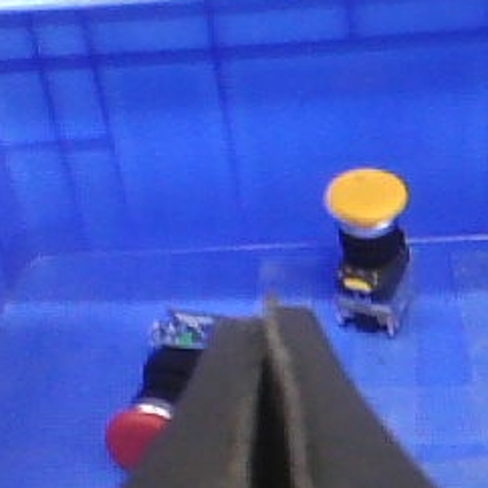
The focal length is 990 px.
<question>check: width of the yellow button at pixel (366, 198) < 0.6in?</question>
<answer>No.</answer>
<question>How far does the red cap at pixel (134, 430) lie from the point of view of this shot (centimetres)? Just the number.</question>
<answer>42.9</answer>
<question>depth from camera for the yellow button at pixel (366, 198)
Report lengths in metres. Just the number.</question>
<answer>0.466</answer>
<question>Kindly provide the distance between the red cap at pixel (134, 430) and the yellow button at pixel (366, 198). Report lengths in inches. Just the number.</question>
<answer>5.8</answer>
